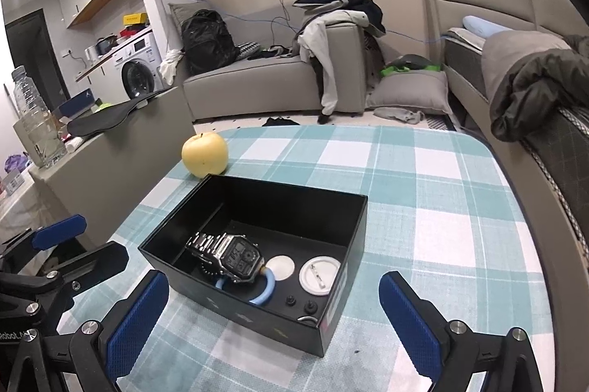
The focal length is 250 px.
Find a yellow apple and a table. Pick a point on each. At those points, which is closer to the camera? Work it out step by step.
Yellow apple: pixel (204, 154), depth ≈ 36.3 cm
Table: pixel (452, 227), depth ≈ 23.2 cm
Compare the depths: 23.2 < 36.3
Closer: table
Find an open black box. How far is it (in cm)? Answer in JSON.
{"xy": [268, 321], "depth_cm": 15.5}
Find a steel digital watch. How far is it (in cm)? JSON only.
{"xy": [227, 254], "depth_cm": 21.8}
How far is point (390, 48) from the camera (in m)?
1.43
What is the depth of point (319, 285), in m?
0.22
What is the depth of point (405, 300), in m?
0.08
